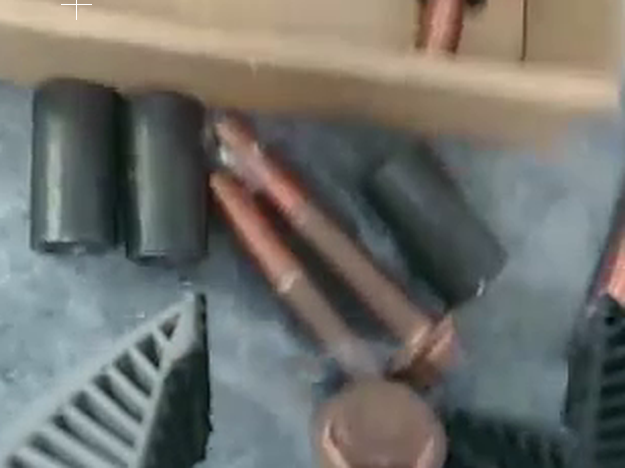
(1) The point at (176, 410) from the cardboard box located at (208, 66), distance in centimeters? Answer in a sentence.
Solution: distance from the point at (176, 410) to the cardboard box located at (208, 66) is roughly 8.8 centimetres
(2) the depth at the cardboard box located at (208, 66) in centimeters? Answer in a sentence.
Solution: The cardboard box located at (208, 66) appears at a camera distance of 18.0 centimetres.
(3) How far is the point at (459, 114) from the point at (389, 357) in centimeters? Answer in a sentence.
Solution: The distance from the point at (459, 114) to the point at (389, 357) is 5.5 centimetres.
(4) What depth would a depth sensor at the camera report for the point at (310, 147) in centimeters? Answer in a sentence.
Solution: The point at (310, 147) lies at roughly 21.3 centimetres from the camera.
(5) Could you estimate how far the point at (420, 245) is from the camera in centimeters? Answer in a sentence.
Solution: Measured from the camera, the point at (420, 245) is 20.7 centimetres away.
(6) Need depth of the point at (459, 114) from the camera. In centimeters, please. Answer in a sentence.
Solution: In camera coordinates, the point at (459, 114) has a depth of 20.2 centimetres.
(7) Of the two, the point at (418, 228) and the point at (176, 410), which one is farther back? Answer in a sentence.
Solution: Depth comparison of the point at (418, 228) and the point at (176, 410): the farther is the point at (418, 228).
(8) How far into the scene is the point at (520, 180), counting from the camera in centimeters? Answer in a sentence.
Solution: The range from the camera to the point at (520, 180) is 22.5 centimetres.
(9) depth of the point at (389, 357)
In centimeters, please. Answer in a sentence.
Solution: In camera coordinates, the point at (389, 357) has a depth of 20.2 centimetres.
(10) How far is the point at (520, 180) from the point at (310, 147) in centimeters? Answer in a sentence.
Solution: The distance from the point at (520, 180) to the point at (310, 147) is 5.3 centimetres.
